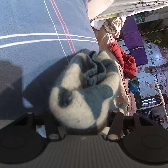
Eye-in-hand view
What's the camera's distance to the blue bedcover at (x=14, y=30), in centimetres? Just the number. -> 9
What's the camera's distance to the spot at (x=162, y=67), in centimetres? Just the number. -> 265
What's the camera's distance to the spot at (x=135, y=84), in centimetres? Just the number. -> 313
